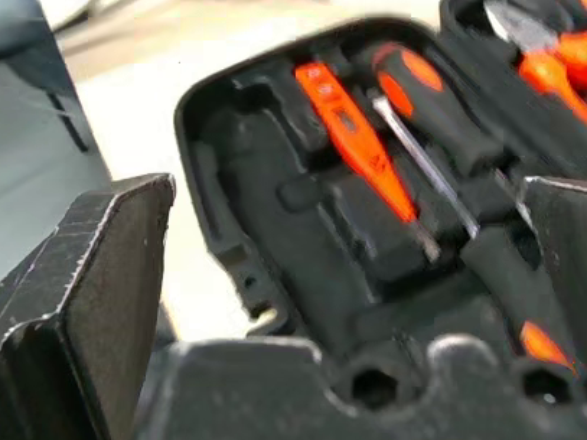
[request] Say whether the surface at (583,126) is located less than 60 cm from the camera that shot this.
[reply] yes
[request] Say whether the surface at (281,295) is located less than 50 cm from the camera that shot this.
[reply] yes
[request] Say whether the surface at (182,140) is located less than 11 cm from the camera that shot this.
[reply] no
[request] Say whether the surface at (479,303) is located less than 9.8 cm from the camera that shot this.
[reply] no
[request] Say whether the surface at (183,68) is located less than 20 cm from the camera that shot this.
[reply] no
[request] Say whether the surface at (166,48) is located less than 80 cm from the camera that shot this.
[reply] yes
